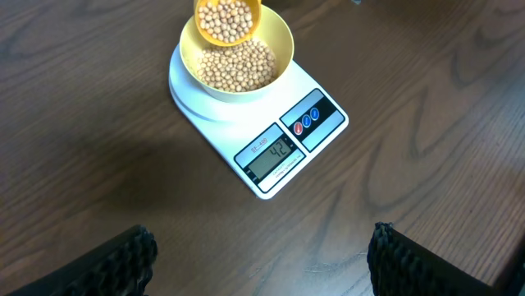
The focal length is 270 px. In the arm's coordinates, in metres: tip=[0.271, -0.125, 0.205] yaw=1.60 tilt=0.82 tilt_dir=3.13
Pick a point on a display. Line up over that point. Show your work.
Display: pixel (276, 152)
Going straight down, the gripper lands at: (253, 247)
Gap right in the picture ≈ 0.024 m
Gap up in the picture ≈ 0.104 m
Picture right, in the arm's axes = (cos(yaw), sin(yaw)) = (cos(1.60), sin(1.60)) = (-0.029, 1.000)
Picture up, in the arm's axes = (-sin(yaw), cos(yaw)) = (-1.000, -0.029)
Move = gap right × picture right + gap up × picture up = 0.024 × (-0.029, 1.000) + 0.104 × (-1.000, -0.029) = (-0.105, 0.021) m
Goal = tip + move = (0.271, -0.125) + (-0.105, 0.021) = (0.166, -0.104) m
Distance to move = √((-0.105)² + 0.021²) = 0.107 m
Lined up before moving (within 0.02 m)? 0.107 ≥ 0.02, so no
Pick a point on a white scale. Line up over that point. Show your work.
White scale: pixel (268, 134)
Going straight down, the gripper lands at: (253, 247)
Gap right in the picture ≈ 0.015 m
Gap up in the picture ≈ 0.126 m
Picture right, in the arm's axes = (cos(yaw), sin(yaw)) = (cos(1.60), sin(1.60)) = (-0.029, 1.000)
Picture up, in the arm's axes = (-sin(yaw), cos(yaw)) = (-1.000, -0.029)
Move = gap right × picture right + gap up × picture up = 0.015 × (-0.029, 1.000) + 0.126 × (-1.000, -0.029) = (-0.126, 0.011) m
Goal = tip + move = (0.271, -0.125) + (-0.126, 0.011) = (0.145, -0.114) m
Distance to move = √((-0.126)² + 0.011²) = 0.126 m
Lined up before moving (within 0.02 m)? 0.126 ≥ 0.02, so no
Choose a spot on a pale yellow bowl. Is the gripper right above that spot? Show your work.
Pale yellow bowl: pixel (274, 33)
Going straight down, the gripper lands at: (253, 247)
Gap right in the picture ≈ 0.017 m
Gap up in the picture ≈ 0.234 m
Picture right, in the arm's axes = (cos(yaw), sin(yaw)) = (cos(1.60), sin(1.60)) = (-0.029, 1.000)
Picture up, in the arm's axes = (-sin(yaw), cos(yaw)) = (-1.000, -0.029)
Move = gap right × picture right + gap up × picture up = 0.017 × (-0.029, 1.000) + 0.234 × (-1.000, -0.029) = (-0.234, 0.010) m
Goal = tip + move = (0.271, -0.125) + (-0.234, 0.010) = (0.037, -0.115) m
Distance to move = √((-0.234)² + 0.010²) = 0.234 m
Lined up (within 0.02 m)? 0.234 ≥ 0.02, so no
